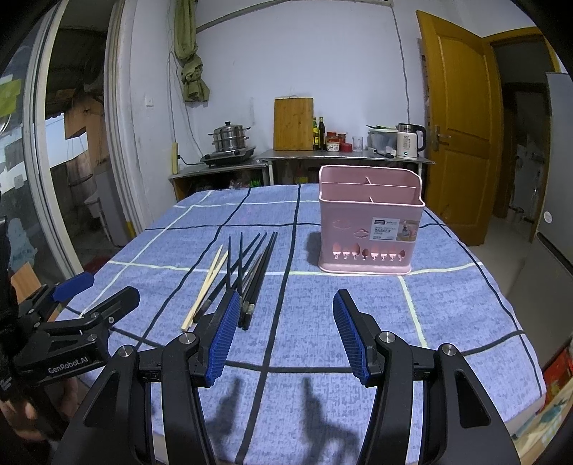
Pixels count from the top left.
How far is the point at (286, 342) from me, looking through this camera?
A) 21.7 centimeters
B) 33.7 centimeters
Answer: A
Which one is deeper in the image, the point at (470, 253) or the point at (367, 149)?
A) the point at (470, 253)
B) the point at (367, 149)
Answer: B
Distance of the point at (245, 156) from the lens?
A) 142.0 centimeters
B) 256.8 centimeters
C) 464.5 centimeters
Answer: A
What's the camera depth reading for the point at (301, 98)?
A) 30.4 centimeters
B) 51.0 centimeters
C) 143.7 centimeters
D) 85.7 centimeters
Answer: C
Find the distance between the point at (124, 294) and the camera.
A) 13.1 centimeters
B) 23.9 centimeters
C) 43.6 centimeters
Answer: A
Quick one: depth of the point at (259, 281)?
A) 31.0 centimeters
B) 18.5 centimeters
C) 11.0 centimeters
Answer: A
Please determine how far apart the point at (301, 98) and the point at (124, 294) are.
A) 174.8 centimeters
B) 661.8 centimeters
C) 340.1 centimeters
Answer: A
